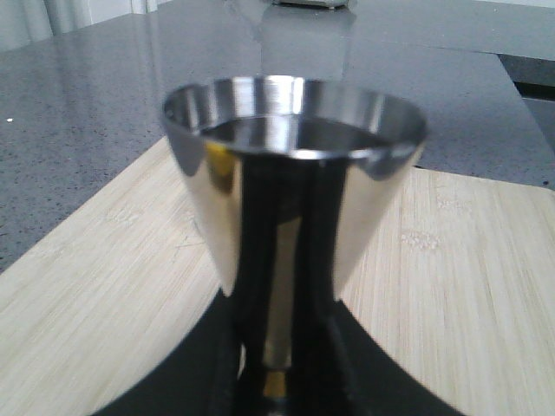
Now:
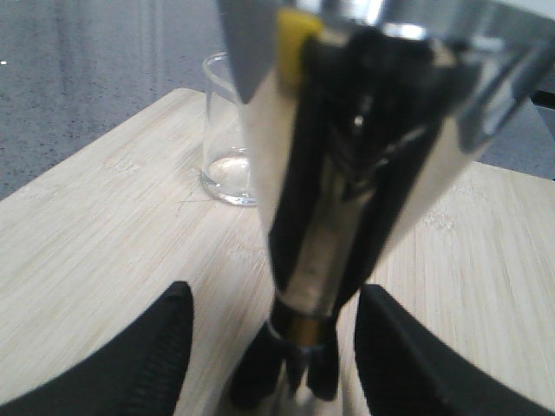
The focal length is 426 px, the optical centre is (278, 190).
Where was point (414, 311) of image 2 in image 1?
[397, 337]
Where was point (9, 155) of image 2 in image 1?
[20, 213]
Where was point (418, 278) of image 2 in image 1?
[402, 303]
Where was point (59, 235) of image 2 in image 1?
[66, 292]
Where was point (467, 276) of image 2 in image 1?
[450, 297]
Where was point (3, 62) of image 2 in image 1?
[10, 119]
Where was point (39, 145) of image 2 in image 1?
[46, 200]
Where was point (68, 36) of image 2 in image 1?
[69, 85]
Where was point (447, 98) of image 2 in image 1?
moved
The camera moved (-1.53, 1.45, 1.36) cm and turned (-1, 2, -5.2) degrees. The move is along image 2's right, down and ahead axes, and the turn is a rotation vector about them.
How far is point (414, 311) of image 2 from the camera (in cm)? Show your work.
Same point in image 1: (397, 337)
Lens distortion: small
Corrected for the turn = (397, 337) rotated by (1, -2, 5.2) degrees = (367, 337)
Parallax in x = 367 - 414 = -47 px
Pixels from centre = 367 - 278 = 89 px
Depth = (focal length * move right - pixels from centre * move ahead) / parallax = (426 * (-1.53) - 89 * 1.36) / (-47) = (-651.78 - 121.04) / (-47) = -772.82 / (-47) = 16.4 cm
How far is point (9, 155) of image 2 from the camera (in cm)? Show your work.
Same point in image 1: (20, 213)
Lens distortion: small
Corrected for the turn = (20, 213) rotated by (1, -2, 5.2) degrees = (-1, 181)
Parallax in y = 181 - 155 = 26 px
Pixels from centre = 181 - 190 = -9 px
Depth = (focal length * move down - pixels from centre * move ahead) / parallax = (426 * 1.45 - (-9) * 1.36) / 26 = (617.7 - (-12.24)) / 26 = 629.94 / 26 = 24.2 cm
